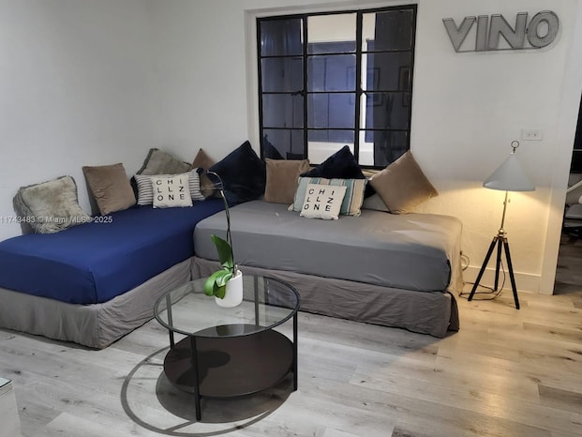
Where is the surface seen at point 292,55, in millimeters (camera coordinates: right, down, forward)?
(17, -1472, 4166)

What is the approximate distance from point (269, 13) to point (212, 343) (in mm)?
2975

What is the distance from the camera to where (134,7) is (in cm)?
424

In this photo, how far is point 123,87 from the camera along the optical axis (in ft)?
13.7

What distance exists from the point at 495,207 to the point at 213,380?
2.52m

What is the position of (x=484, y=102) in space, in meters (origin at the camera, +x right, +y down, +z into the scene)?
(1.45, -0.87, 3.44)

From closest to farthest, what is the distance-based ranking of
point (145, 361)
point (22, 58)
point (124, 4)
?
point (145, 361) < point (22, 58) < point (124, 4)

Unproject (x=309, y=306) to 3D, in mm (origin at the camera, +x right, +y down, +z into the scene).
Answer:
(132, 616, 3226)

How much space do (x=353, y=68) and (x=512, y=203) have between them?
1725 millimetres

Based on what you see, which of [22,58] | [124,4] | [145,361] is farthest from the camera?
[124,4]

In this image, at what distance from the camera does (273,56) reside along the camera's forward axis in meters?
4.24

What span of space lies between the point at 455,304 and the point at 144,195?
108 inches

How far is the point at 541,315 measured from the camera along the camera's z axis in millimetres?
3179

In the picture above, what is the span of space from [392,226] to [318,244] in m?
0.57

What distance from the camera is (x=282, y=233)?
3248 mm

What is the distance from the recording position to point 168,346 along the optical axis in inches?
112

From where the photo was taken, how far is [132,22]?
13.9ft

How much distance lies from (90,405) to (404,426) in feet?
5.04

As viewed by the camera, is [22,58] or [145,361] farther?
[22,58]

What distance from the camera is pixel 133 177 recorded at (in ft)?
14.0

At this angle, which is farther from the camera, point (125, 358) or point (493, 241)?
point (493, 241)

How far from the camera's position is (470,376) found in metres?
2.49
